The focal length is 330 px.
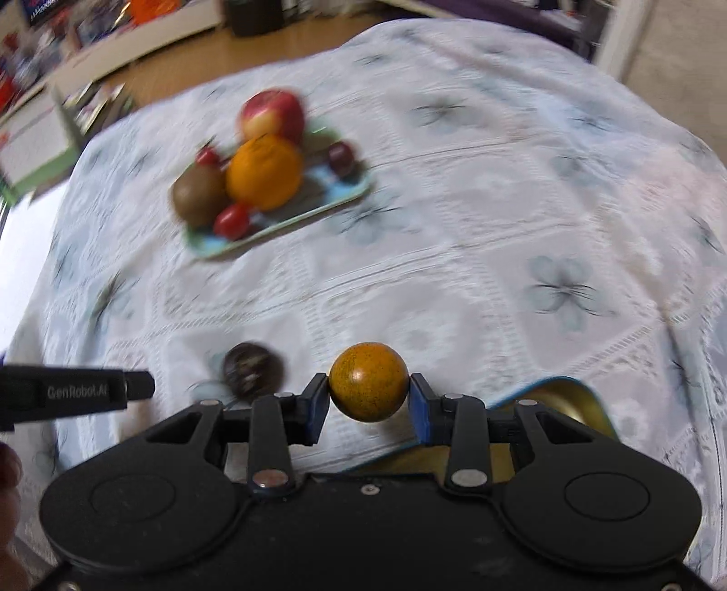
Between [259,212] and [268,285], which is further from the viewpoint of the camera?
[259,212]

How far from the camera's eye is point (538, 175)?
0.320m

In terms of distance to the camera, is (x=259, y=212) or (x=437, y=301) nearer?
(x=437, y=301)

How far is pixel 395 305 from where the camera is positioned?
0.817ft

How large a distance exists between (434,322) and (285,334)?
0.358 feet

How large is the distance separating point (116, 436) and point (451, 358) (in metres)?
0.254

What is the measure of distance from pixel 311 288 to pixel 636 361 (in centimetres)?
27.8

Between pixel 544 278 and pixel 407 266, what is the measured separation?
0.116 meters

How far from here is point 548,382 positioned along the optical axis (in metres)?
0.188

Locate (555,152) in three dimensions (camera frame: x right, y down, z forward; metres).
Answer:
(0.205, -0.164, 0.316)

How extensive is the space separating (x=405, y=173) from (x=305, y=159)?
0.353 ft

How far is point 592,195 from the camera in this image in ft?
0.913

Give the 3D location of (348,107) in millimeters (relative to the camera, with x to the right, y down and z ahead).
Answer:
(-28, -232, 365)

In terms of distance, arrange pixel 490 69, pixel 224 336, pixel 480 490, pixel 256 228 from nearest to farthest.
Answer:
pixel 480 490, pixel 224 336, pixel 256 228, pixel 490 69

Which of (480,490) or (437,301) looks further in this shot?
(437,301)

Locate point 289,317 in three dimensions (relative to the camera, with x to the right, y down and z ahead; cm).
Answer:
(-6.3, 1.4, 25.3)

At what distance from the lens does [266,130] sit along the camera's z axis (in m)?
0.281

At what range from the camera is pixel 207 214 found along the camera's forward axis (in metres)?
0.277

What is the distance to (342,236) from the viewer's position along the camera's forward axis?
11.23 inches

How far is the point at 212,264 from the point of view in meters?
0.281

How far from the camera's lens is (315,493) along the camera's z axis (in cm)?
5.3

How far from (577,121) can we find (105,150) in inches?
30.93

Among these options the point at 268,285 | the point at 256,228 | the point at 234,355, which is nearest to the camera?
the point at 234,355
